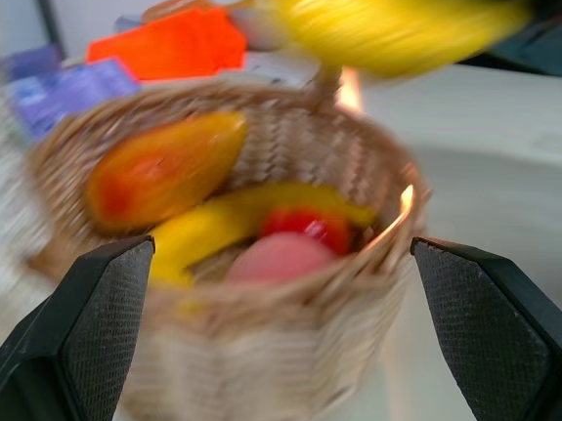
Against the glossy mango, in depth from the camera, the basket at [239, 372] is closer.
In this shot, the vertical image direction of the glossy mango with respect to the basket at [239, 372] is up.
